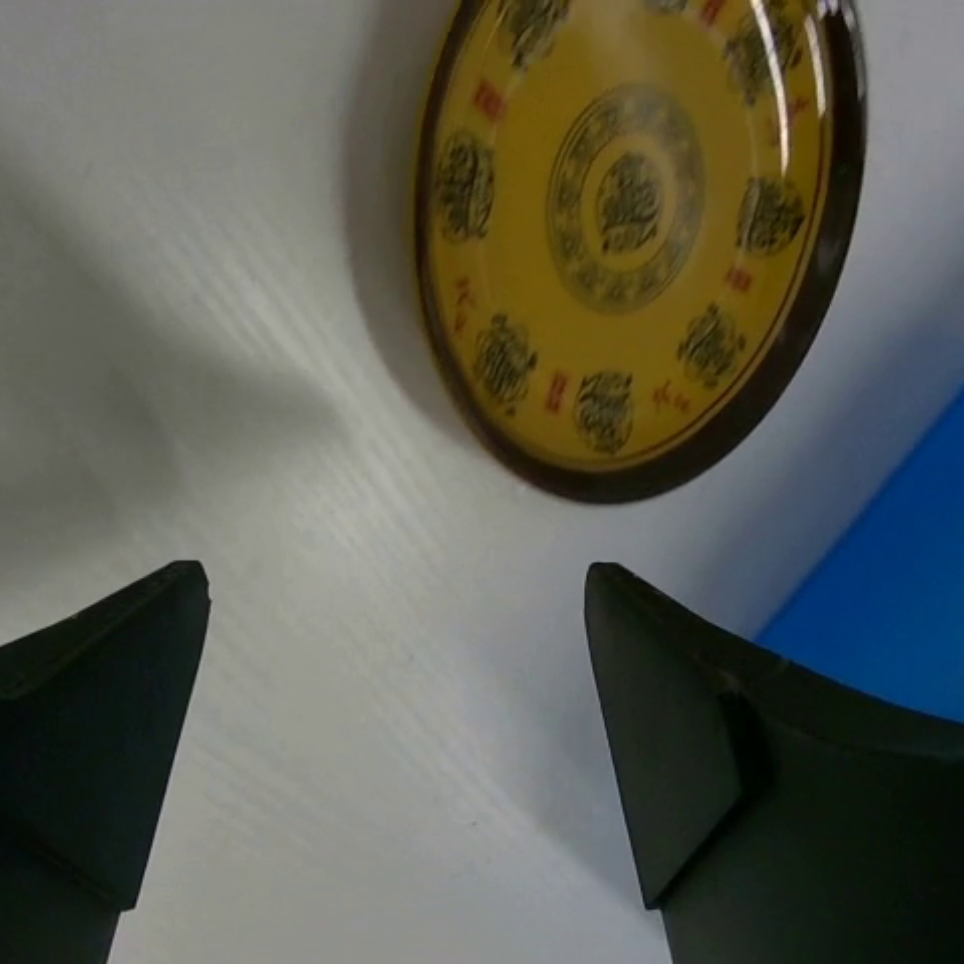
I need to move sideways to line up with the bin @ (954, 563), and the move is 19.2 centimeters right.
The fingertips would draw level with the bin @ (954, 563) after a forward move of 7.4 centimeters.
